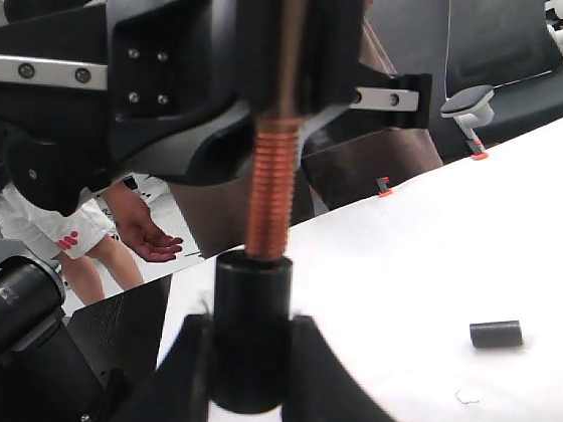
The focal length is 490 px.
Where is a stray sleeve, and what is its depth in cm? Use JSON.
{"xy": [496, 335], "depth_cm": 35.8}
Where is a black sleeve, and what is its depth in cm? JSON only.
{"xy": [249, 306], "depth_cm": 10.4}
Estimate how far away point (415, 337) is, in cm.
41.0
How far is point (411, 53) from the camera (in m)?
1.525
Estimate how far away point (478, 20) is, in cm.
174.1
